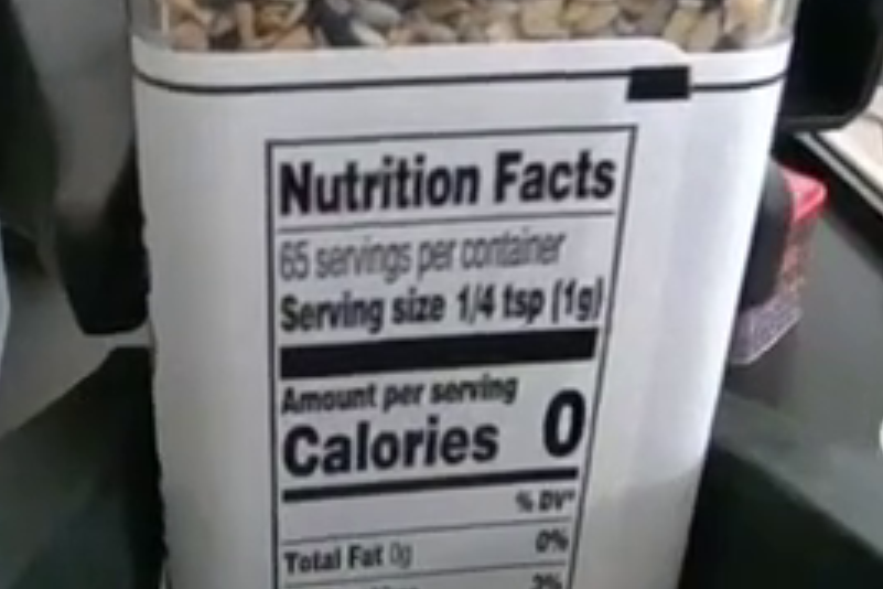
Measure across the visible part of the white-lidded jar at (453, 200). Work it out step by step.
Real size ≈ 4.2 cm
Edges: (145, 207), (757, 195)
Size in the image = sqrt((757 - 145)^2 + (207 - 195)^2) = 612 px
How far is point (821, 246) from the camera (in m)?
0.642
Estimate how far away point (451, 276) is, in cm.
7.3
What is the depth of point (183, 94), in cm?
6.9
